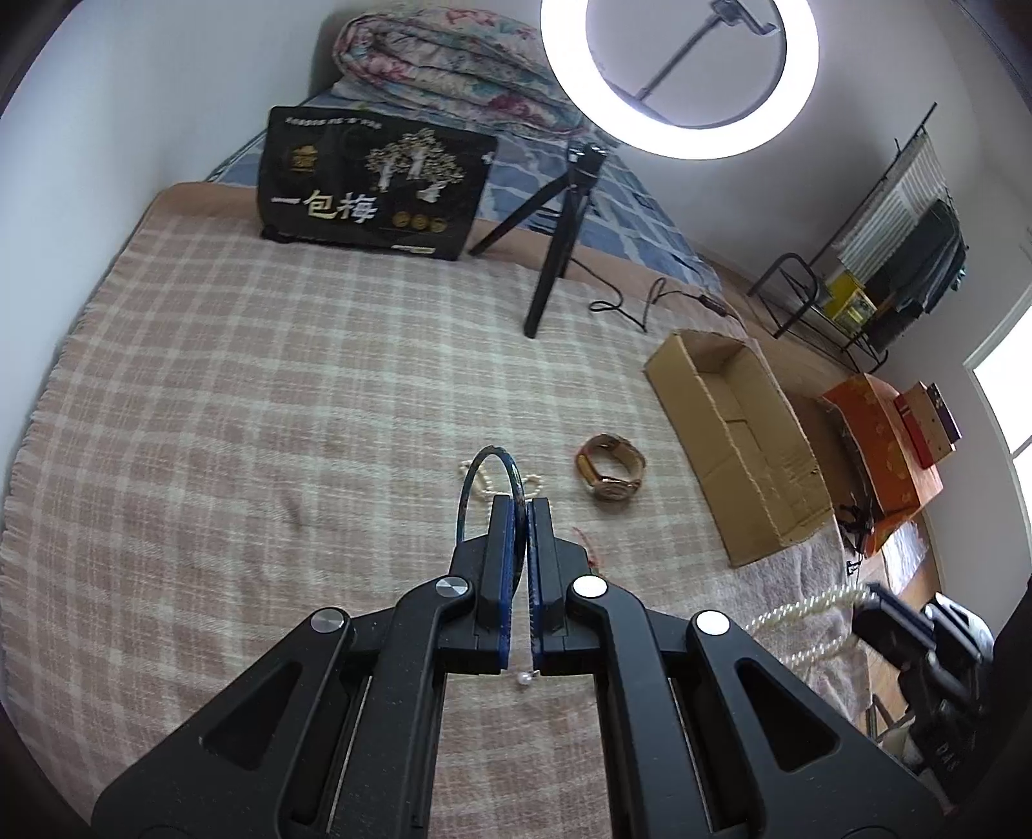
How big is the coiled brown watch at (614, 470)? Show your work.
True size: about 6.1 cm
Edge pixels: (590, 438), (633, 494)
Apparent size = sqrt((633 - 590)^2 + (494 - 438)^2) = 71 px
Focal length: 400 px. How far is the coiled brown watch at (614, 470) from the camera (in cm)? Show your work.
Depth = focal length * true size / apparent size = 400 * 6.1 / 71 = 34.4 cm
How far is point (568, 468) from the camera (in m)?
0.328
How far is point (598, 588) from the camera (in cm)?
8.1
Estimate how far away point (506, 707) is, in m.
0.202
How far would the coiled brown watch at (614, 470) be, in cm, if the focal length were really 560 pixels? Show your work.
Depth = focal length * true size / apparent size = 560 * 6.1 / 71 = 48.1 cm
